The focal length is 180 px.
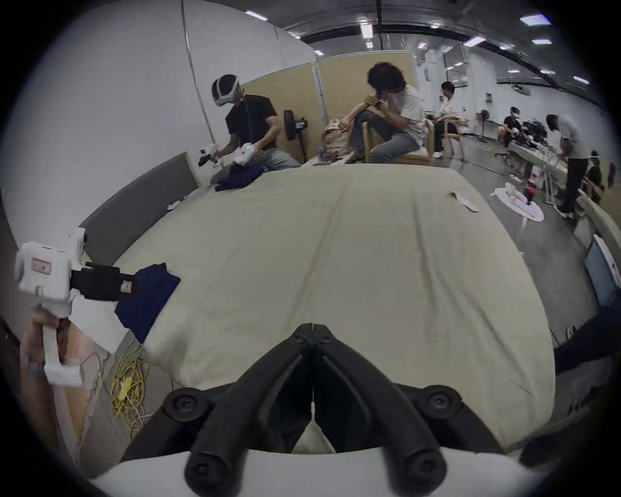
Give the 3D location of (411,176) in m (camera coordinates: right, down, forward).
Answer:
(0.477, -0.339, 0.742)

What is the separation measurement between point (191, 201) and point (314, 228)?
1117 millimetres

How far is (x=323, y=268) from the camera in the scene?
1.376ft

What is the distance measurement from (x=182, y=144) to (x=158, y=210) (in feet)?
2.24

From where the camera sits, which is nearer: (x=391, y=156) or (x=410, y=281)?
(x=410, y=281)

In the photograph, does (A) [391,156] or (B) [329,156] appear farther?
(B) [329,156]

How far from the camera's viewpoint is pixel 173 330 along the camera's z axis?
0.35 m

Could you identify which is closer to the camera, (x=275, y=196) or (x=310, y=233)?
(x=310, y=233)

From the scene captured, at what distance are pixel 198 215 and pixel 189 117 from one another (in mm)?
1269

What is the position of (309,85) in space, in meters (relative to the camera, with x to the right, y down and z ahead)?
(-0.015, -1.720, 1.447)

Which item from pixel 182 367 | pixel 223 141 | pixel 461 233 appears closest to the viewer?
pixel 182 367

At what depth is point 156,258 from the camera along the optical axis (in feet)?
2.12

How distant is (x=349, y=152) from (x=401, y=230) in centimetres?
157.8

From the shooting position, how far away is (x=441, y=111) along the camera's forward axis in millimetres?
1878

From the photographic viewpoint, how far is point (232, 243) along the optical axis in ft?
1.91

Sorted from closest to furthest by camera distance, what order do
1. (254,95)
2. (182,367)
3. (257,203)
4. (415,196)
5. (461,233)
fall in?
(182,367) < (461,233) < (415,196) < (257,203) < (254,95)

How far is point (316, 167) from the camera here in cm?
106.9

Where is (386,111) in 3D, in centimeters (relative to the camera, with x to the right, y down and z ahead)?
(60.2, -108.5, 111.0)

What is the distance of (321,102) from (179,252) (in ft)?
6.36

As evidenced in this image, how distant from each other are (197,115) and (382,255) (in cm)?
208.2

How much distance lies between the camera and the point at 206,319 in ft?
1.19

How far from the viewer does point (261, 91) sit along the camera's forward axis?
1.55 metres

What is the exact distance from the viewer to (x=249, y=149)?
3.301ft
